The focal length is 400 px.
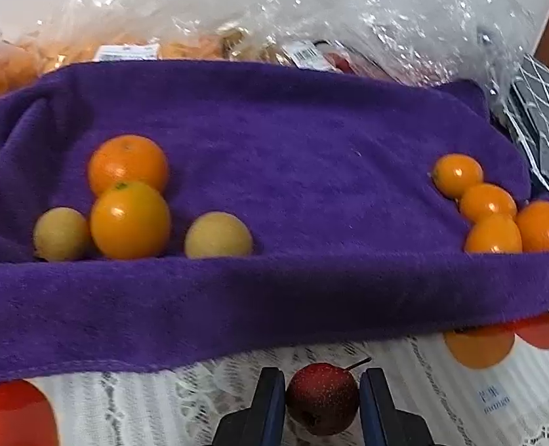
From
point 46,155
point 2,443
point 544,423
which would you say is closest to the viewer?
point 2,443

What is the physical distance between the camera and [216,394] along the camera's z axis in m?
0.132

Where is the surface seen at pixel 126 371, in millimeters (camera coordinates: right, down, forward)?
(-55, 52, 133)

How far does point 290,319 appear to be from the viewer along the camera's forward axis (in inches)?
5.62

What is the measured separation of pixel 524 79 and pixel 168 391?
0.456m

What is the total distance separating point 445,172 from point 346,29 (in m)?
0.190

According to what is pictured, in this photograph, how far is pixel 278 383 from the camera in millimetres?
106

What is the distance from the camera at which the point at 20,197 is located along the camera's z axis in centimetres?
16.0

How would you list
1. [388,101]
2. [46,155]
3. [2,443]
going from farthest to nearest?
[388,101]
[46,155]
[2,443]

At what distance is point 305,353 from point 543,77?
1.544ft

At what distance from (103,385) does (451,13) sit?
0.402 metres

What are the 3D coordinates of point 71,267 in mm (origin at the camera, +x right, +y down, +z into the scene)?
(-66, 12, 119)

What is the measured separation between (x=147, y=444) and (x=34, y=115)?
0.608 feet

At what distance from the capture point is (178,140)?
0.819ft

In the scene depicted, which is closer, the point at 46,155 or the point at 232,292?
the point at 232,292

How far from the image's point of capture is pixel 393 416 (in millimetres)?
85

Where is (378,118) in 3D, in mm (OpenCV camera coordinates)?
(83, -88, 320)

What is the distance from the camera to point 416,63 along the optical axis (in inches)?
14.27

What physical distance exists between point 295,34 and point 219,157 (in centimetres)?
17.4

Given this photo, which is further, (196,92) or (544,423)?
(196,92)

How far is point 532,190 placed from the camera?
0.244 metres

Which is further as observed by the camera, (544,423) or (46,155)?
(46,155)

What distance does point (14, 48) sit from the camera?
11.57 inches
